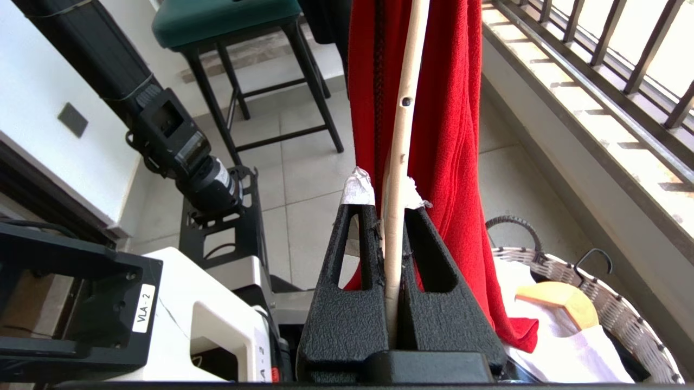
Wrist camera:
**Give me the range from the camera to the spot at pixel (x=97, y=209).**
1179 mm

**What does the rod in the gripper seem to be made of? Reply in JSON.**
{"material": "wood"}

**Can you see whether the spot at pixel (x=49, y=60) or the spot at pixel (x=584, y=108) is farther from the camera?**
The spot at pixel (x=49, y=60)

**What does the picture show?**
A black robot gripper holds a wooden rod in front of hanging red fabric, with a stool, a basket of items and part of another robot arm nearby on a tiled floor.

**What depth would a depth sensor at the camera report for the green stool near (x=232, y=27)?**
966 mm

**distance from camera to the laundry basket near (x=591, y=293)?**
579 mm

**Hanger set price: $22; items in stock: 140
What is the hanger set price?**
$22

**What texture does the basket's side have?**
A woven texture

